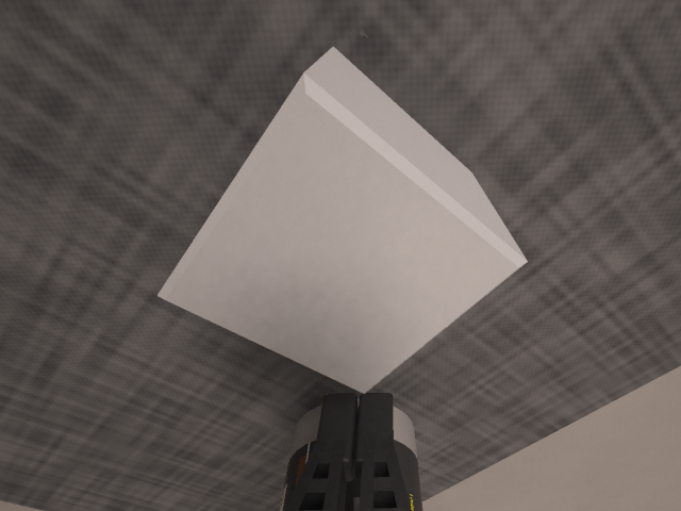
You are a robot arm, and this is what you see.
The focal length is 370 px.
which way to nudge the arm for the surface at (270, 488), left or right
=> left
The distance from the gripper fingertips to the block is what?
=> 6.9 centimeters
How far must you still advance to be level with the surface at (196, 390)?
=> 2.7 centimeters
